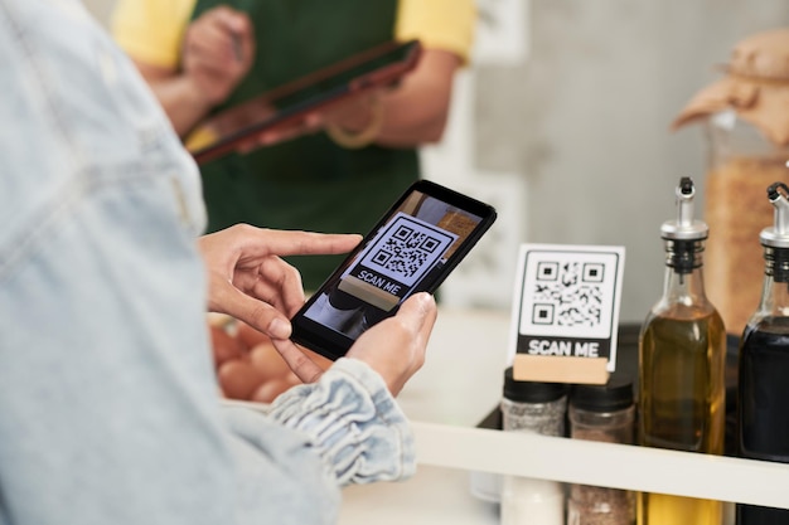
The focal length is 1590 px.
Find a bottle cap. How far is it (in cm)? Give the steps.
Position in the image: (532, 389)
Opposite edges: (504, 385), (566, 394)
Size in pixels = √((566 - 504)² + (394 - 385)²) = 63 px
Actual size ≈ 5.1 cm
Distance = focal length · actual size / size in pixels = 1590 · 5.1 / 63 = 128.7 cm
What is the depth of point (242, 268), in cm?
123.0
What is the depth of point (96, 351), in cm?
85.6
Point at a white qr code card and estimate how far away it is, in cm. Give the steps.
Position in the image: (566, 312)
Opposite edges: (555, 382), (577, 246)
Size in pixels = √((577 - 555)² + (382 - 246)²) = 138 px
Actual size ≈ 11.2 cm
Distance = focal length · actual size / size in pixels = 1590 · 11.2 / 138 = 129.0 cm
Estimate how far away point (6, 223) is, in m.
0.847
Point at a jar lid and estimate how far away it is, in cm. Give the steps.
Position in the image: (603, 395)
Opposite edges: (570, 399), (632, 392)
Size in pixels = √((632 - 570)² + (399 - 392)²) = 62 px
Actual size ≈ 5.0 cm
Distance = focal length · actual size / size in pixels = 1590 · 5.0 / 62 = 128.2 cm
